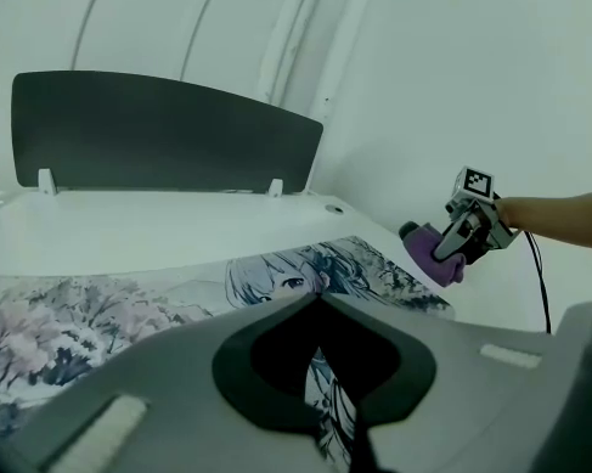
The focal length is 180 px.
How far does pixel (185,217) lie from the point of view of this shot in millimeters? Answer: The depth is 346 mm.
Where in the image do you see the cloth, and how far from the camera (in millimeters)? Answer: (426,254), 273 mm
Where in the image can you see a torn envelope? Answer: I can't tell, because I don't see any torn envelope.
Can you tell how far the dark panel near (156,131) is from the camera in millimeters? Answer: It's 301 mm away.
